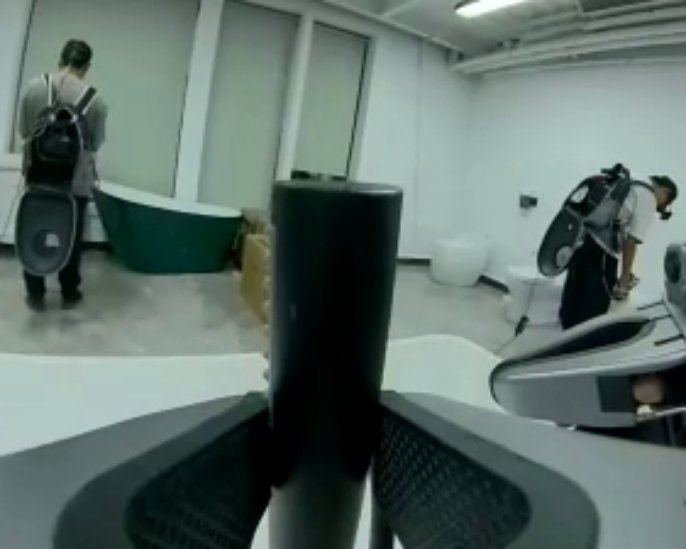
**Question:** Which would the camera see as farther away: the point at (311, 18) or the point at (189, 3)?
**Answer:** the point at (311, 18)

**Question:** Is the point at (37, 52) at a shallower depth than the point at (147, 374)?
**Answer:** no

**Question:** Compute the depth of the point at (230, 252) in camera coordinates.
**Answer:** 3.20m

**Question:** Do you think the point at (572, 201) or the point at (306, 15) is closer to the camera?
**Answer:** the point at (572, 201)

